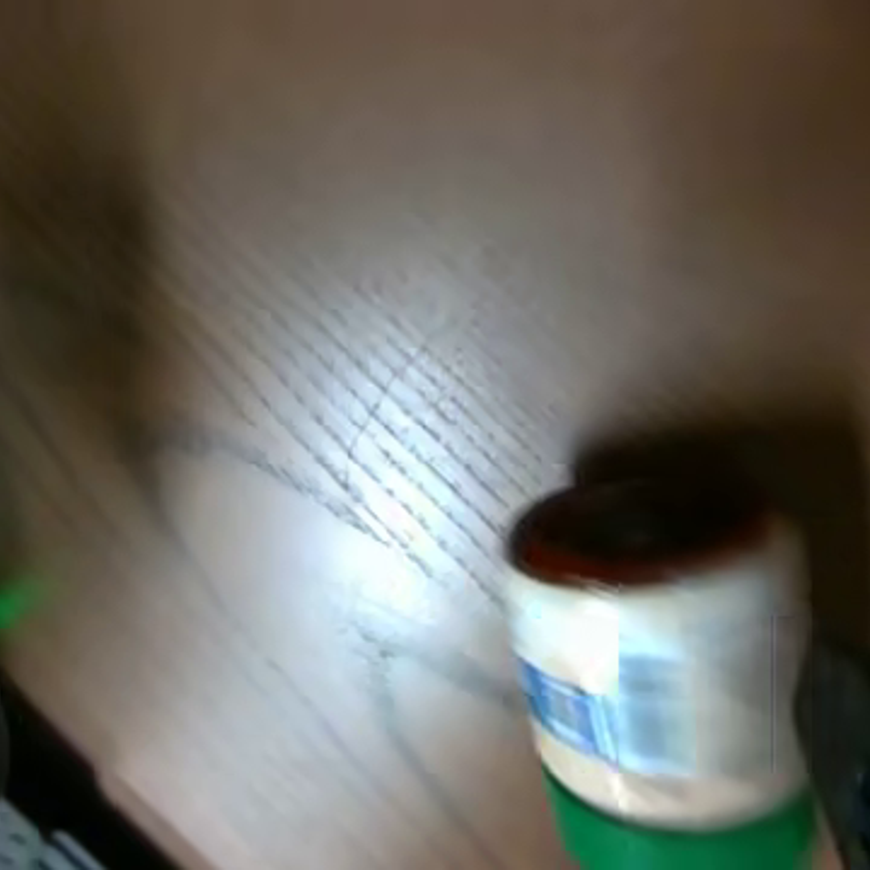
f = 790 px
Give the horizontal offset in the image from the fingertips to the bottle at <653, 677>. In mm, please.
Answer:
right 55 mm
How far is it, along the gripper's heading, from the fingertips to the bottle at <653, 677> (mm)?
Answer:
52 mm
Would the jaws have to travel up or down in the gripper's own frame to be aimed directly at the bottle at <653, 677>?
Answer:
down
